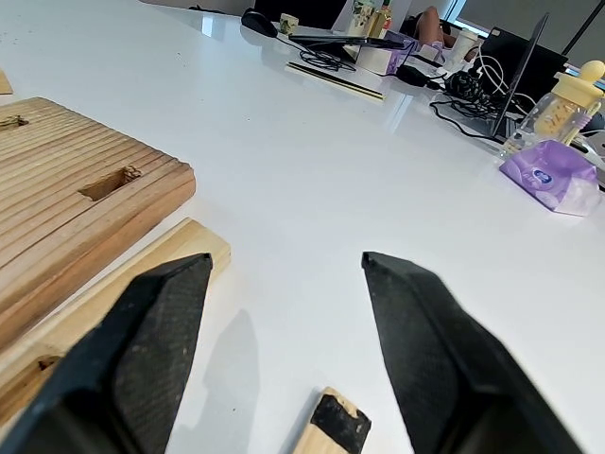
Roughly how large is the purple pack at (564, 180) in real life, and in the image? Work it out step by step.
Physical size: about 13.2 cm
Endpoints: (525, 149), (595, 205)
Size in pixels = sqrt((595 - 525)^2 + (205 - 149)^2) = 90 px
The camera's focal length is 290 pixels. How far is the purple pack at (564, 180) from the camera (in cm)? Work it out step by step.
Depth = focal length * physical size / size in pixels = 290 * 13.2 / 90 = 42.5 cm
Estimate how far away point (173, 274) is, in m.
0.077
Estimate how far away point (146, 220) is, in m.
0.166
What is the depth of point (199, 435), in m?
0.117
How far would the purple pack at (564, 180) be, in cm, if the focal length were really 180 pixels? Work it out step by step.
Depth = focal length * physical size / size in pixels = 180 * 13.2 / 90 = 26.4 cm
